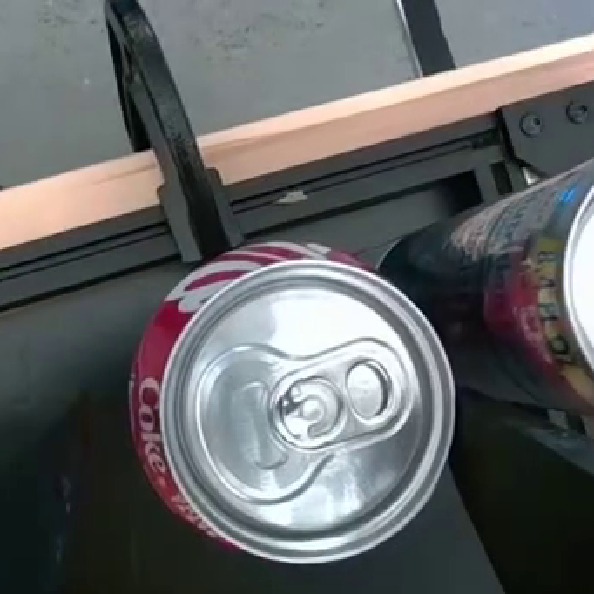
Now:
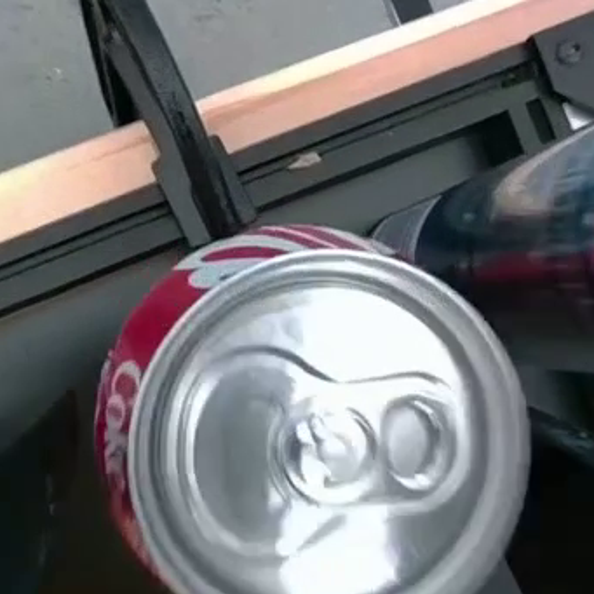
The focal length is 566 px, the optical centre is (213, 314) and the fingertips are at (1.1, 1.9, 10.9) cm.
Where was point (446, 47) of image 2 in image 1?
[427, 110]
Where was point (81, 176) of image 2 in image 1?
[94, 193]
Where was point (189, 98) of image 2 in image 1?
[192, 138]
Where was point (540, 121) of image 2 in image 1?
[502, 180]
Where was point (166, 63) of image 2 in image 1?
[175, 108]
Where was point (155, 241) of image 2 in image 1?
[156, 254]
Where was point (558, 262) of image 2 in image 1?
[464, 301]
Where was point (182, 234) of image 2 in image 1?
[178, 251]
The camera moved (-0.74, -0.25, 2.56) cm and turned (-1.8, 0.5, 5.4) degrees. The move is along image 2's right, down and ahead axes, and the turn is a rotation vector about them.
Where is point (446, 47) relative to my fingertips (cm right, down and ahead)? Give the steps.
In image 1: (427, 110)
Lens distortion: small
Without the rotation = (427, 110) rotated by (1.8, -0.5, -5.4) degrees = (403, 71)
Disparity in x = 403 - 446 = -43 px
Pixels from centre = 403 - 213 = 190 px
Depth = (focal length * move right - pixels from centre * move ahead) / disparity = (566 * (-0.74) - 190 * 2.56) / (-43) = (-418.84 - 486.4) / (-43) = -905.24 / (-43) = 21.1 cm
Right of the camera ≈ 8.8 cm
Down from the camera ≈ -10.0 cm
From the fingertips = (right, down, depth) - fingertips = (8.8, -10.0, 21.1) - (1.1, 1.9, 10.9) = (7.7, -11.9, 10.2) cm
Between the fingers? no
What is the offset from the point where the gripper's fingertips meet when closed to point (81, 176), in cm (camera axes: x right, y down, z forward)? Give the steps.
In image 1: (94, 193)
Lens distortion: small
Without the rotation = (94, 193) rotated by (1.8, -0.5, -5.4) degrees = (76, 186)
Disparity in y = 186 - 176 = 10 px
Pixels from centre = 186 - 314 = -128 px
Depth = (focal length * move down - pixels from centre * move ahead) / disparity = (566 * (-0.25) - (-128) * 2.56) / 10 = (-141.5 - (-327.68)) / 10 = 186.18 / 10 = 18.6 cm
Right of the camera = (x - centre x) * depth / focal length = (81 - 213) * 18.6 / 566 = -4.3 cm
Down from the camera = (y - centre y) * depth / focal length = (176 - 314) * 18.6 / 566 = -4.5 cm
From the fingertips = (right, down, depth) - fingertips = (-4.3, -4.5, 18.6) - (1.1, 1.9, 10.9) = (-5.4, -6.4, 7.7) cm
Between the fingers? no
